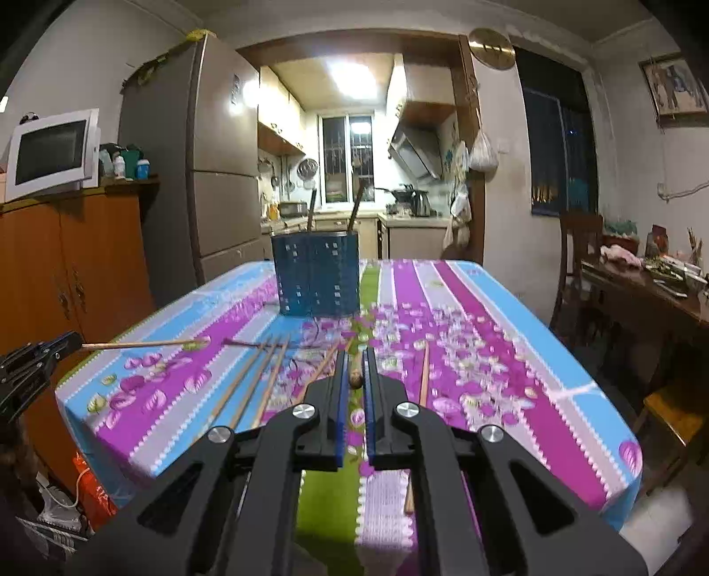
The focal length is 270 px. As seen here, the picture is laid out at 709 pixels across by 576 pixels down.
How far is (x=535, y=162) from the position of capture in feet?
4.557

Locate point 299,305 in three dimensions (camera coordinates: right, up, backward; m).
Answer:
(-0.099, -0.021, -0.466)

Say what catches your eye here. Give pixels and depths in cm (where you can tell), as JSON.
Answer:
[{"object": "wooden chair", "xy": [575, 256], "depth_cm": 146.3}, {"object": "cluttered side table", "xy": [641, 279]}]

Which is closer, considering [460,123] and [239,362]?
[239,362]

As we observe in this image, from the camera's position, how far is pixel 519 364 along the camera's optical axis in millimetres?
296

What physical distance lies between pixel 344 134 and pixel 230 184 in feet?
9.491

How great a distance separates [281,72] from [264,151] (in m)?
1.064

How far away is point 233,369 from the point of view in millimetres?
319

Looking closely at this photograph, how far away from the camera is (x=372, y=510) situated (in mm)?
147

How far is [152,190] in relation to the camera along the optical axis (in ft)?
2.886

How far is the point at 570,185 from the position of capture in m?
1.456

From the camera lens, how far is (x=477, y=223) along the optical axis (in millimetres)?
1528

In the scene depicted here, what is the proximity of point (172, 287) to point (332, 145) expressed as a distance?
322.4 centimetres

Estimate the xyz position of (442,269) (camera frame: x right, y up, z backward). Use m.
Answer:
(0.244, 0.067, -0.745)

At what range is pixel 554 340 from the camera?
0.337 m

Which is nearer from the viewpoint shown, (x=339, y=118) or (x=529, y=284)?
(x=529, y=284)

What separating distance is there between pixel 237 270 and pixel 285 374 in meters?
0.611

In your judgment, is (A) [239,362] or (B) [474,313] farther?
(B) [474,313]
